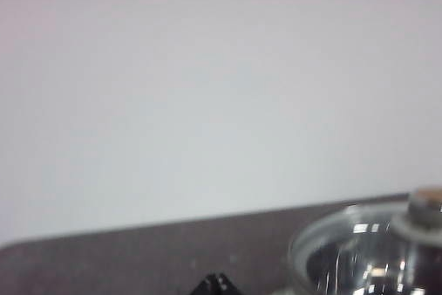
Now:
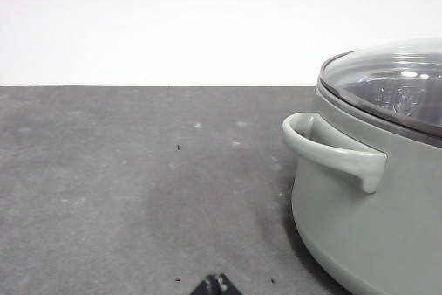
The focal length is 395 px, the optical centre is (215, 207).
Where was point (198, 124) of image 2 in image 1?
[193, 262]
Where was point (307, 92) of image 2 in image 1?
[290, 216]
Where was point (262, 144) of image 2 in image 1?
[254, 280]
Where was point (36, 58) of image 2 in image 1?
[45, 214]
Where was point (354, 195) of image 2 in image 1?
out of view
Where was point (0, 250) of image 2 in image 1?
out of view
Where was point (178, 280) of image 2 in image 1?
out of view
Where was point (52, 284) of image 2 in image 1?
out of view
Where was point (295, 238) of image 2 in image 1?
out of view
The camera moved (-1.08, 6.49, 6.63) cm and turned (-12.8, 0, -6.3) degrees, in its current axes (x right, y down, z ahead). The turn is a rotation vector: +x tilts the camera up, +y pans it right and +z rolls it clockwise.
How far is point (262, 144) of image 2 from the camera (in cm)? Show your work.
Match in image 1: (254, 280)
Lens distortion: small
Without the rotation = (254, 280) rotated by (12.8, 0, 6.3) degrees = (250, 195)
Disparity in y = 195 − 144 = 51 px
Pixels from centre = 195 − 207 = -12 px
Depth = (focal length × move down − pixels from centre × move ahead) / disparity = (395 × 6.49 − (-12) × 6.63) / 51 = (2563.55 − (-79.56)) / 51 = 2643.11 / 51 = 51.8 cm
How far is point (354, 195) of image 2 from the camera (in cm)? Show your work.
Match in image 1: out of view, so can't triangulate
Estimated depth ≈ 24.3 cm
